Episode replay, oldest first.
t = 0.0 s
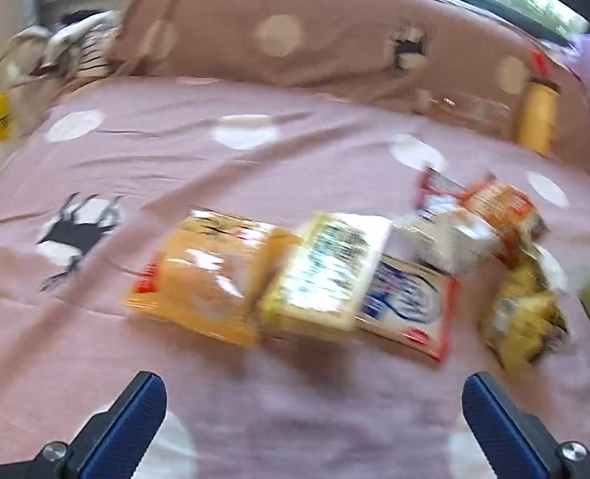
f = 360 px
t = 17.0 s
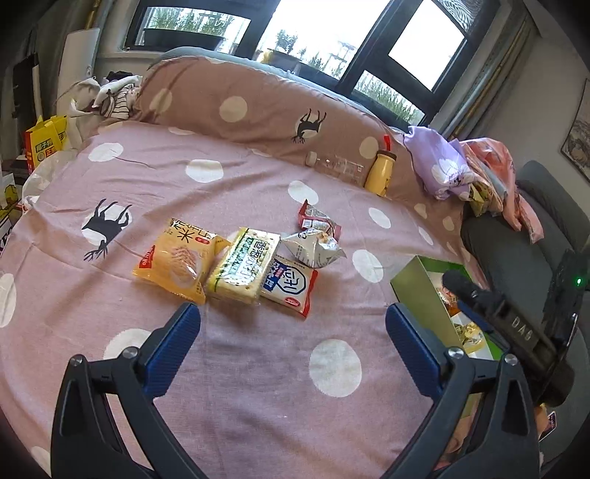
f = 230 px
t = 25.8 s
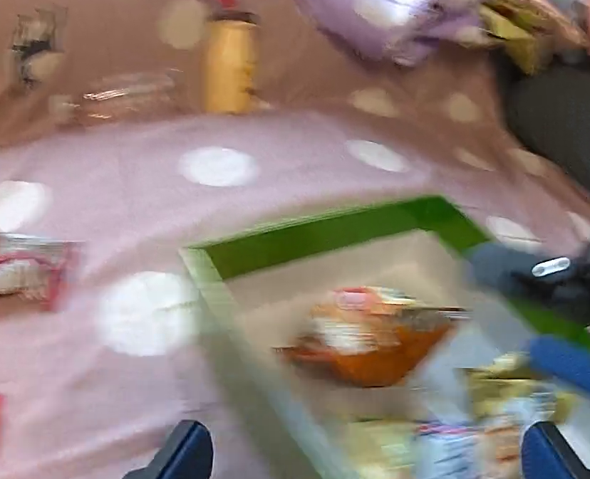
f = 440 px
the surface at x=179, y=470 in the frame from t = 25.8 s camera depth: 9.0 cm.
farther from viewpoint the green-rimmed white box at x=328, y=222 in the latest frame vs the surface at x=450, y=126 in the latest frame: The surface at x=450, y=126 in the latest frame.
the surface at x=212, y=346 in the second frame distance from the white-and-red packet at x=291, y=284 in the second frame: 11.8 cm.
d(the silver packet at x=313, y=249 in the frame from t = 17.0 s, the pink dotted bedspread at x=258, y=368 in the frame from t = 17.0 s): 15.7 cm.
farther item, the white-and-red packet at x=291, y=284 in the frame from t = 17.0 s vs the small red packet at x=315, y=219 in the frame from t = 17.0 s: The small red packet.
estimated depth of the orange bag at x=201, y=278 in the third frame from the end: 18.9 cm.
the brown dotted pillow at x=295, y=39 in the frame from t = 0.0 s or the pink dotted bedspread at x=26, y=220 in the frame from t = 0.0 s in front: The pink dotted bedspread.
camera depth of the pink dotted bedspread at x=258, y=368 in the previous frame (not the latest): 18.7 cm.
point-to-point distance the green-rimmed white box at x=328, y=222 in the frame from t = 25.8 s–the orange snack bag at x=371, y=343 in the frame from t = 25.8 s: 8.6 cm.
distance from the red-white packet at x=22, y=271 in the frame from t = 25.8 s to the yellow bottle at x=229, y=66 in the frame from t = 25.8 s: 36.1 cm.
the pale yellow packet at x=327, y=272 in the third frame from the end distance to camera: 21.1 cm.
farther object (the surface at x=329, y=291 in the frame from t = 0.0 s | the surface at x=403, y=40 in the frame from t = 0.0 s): The surface at x=403, y=40 in the frame from t = 0.0 s.
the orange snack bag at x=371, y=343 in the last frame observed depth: 22.2 cm.
